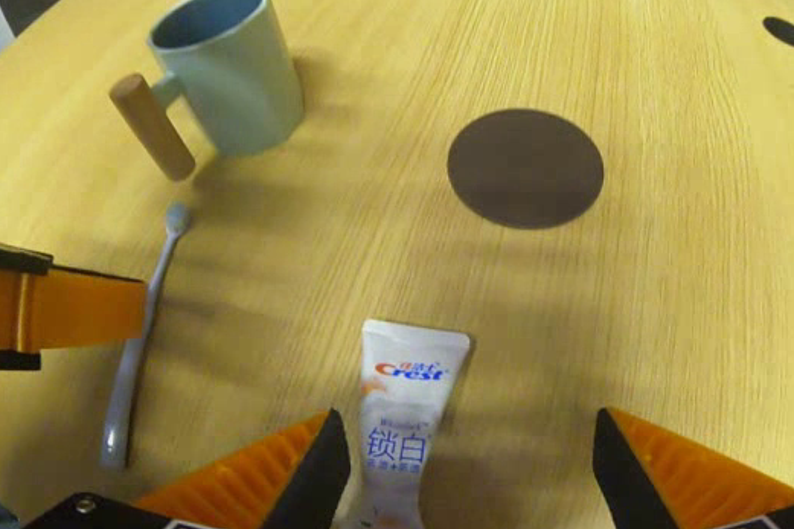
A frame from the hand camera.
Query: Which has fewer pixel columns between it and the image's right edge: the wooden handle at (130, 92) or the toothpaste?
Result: the toothpaste
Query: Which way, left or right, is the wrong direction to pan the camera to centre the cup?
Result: right
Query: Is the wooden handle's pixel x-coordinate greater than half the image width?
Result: no
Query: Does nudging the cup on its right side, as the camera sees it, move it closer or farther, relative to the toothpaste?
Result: farther
